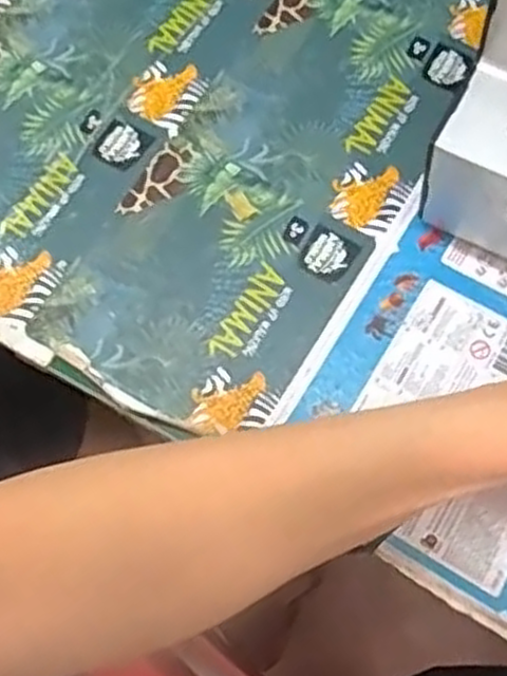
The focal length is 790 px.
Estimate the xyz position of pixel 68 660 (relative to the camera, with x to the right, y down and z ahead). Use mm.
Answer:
(-74, 130, 330)

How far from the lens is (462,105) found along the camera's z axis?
1.231 ft

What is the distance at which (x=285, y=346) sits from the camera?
1.416 ft

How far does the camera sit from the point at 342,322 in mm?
432

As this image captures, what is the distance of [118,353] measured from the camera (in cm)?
43.9

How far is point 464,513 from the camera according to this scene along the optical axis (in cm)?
38.9

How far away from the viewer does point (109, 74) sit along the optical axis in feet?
1.662

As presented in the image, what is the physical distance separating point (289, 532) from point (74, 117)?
0.983ft

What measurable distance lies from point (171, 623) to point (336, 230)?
0.229m

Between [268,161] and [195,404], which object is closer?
[195,404]

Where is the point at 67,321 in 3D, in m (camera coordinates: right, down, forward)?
(-0.101, -0.009, 0.454)

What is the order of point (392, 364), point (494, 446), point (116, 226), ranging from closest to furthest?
point (494, 446) < point (392, 364) < point (116, 226)

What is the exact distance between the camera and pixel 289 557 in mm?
324

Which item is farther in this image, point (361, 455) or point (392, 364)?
point (392, 364)

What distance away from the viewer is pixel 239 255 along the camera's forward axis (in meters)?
0.451

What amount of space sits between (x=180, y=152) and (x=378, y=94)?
0.409ft

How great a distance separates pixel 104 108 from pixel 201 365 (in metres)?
0.177

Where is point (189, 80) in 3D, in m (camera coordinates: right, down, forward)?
(-0.038, -0.156, 0.495)

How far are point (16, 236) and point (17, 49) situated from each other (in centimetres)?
13.0

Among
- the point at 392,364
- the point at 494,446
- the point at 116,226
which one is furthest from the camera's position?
the point at 116,226

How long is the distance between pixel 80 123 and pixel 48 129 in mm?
19

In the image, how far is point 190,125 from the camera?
48.7 centimetres

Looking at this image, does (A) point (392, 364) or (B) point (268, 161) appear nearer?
(A) point (392, 364)
